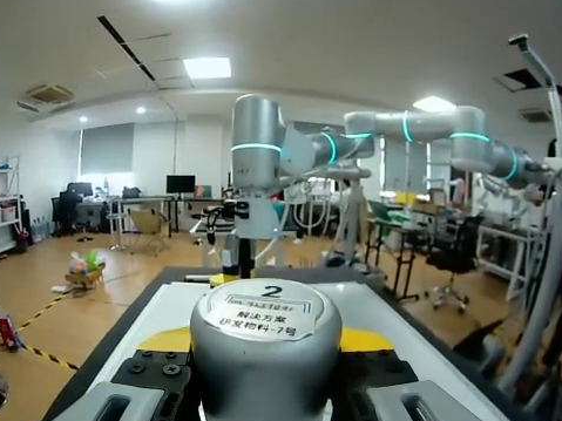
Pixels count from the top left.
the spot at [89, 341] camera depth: 3.9ft
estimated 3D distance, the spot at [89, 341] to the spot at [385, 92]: 15.4ft
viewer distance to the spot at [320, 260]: 8.4ft
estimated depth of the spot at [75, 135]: 13.4ft
